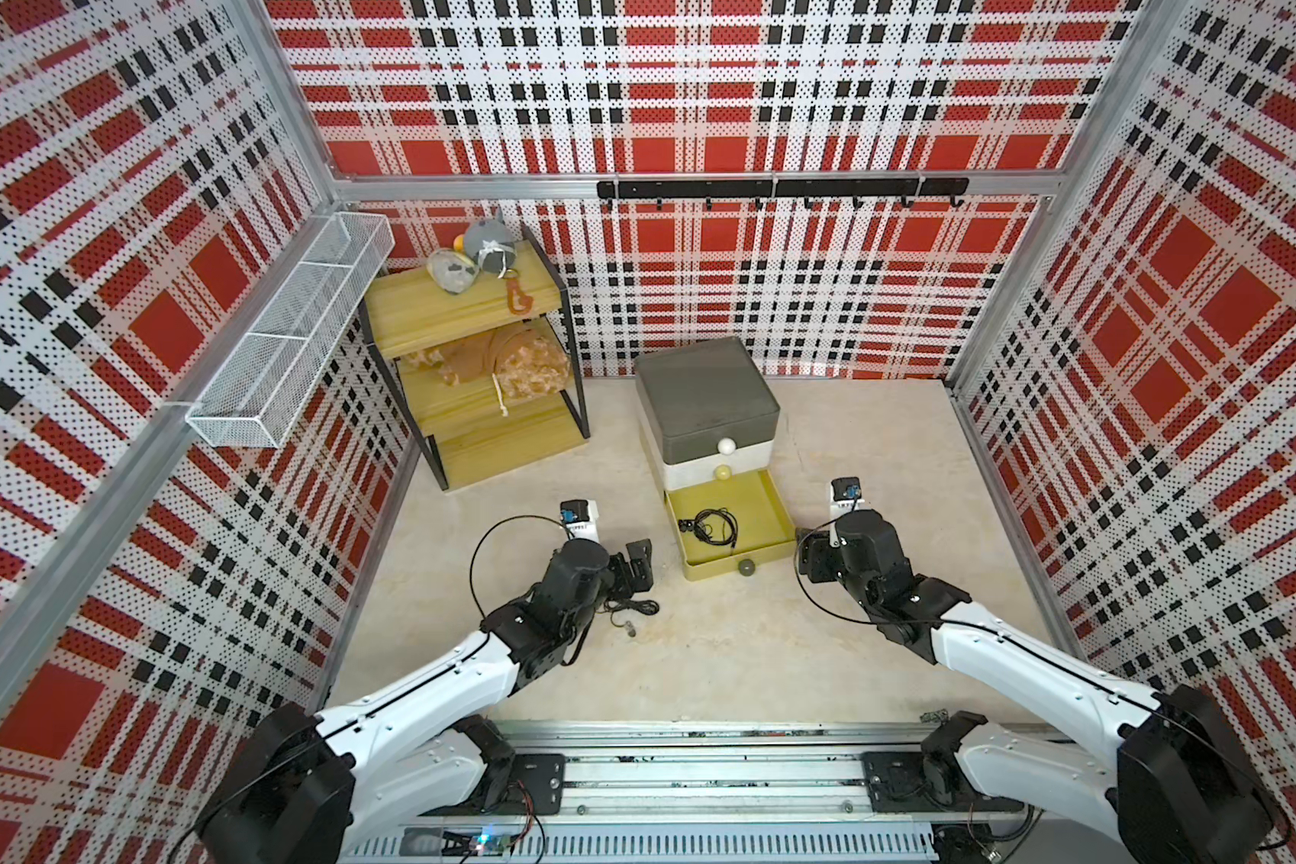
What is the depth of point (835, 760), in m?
0.784
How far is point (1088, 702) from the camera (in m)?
0.459
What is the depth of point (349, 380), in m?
0.987
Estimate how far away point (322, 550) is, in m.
0.909
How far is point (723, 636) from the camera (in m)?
0.887
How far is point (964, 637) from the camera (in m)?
0.553
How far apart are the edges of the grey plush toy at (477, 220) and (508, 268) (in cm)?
9.0
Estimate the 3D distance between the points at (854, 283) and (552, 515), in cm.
75.4
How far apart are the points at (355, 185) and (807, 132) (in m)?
0.721
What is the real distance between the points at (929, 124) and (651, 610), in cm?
87.6
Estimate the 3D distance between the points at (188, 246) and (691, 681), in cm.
86.3
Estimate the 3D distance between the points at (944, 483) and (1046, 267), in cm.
42.6
